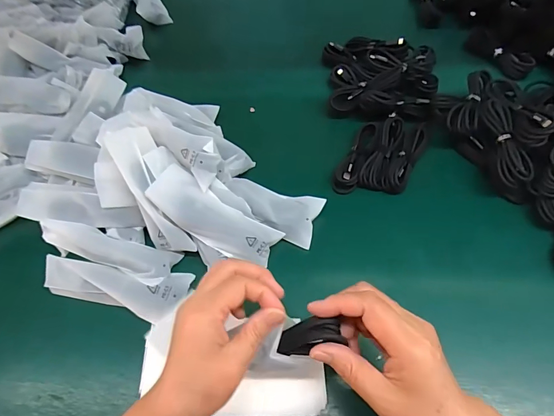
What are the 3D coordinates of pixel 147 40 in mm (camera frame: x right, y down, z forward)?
(-241, -313, 679)

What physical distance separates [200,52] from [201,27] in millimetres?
58

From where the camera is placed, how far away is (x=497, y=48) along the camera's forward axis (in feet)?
1.801

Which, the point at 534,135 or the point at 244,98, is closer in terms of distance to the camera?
the point at 534,135

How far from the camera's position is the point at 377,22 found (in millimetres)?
652

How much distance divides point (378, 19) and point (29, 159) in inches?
23.70

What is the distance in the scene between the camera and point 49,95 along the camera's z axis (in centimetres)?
50.0

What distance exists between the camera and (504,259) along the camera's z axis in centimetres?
41.7

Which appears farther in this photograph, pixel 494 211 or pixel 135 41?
pixel 135 41

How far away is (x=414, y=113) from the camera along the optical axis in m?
0.493

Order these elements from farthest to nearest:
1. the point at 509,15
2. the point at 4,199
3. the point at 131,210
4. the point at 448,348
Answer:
the point at 509,15 → the point at 4,199 → the point at 131,210 → the point at 448,348

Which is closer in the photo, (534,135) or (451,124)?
(534,135)

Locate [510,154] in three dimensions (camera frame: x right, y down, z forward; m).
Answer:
(0.269, -0.061, 0.419)

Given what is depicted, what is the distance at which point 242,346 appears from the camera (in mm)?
267

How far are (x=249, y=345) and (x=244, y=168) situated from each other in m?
0.261

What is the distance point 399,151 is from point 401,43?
17.9 centimetres

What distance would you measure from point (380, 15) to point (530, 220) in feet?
1.443

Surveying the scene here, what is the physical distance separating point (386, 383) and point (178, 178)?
0.291 meters

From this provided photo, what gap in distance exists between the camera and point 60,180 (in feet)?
1.603

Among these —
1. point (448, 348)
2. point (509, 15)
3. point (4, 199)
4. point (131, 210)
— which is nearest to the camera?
point (448, 348)

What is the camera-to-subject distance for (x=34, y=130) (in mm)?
481

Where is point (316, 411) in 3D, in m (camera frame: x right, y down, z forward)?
(0.037, 0.189, 0.337)

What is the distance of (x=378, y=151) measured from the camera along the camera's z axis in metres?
0.472
